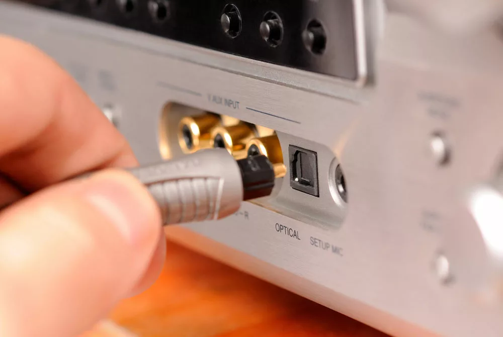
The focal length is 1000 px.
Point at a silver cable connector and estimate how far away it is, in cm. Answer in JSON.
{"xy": [206, 184], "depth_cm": 17.8}
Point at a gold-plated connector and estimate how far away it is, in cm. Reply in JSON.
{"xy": [233, 138], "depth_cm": 22.1}
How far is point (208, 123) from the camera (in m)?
0.23
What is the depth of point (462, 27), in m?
0.16
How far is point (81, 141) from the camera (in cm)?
20.6
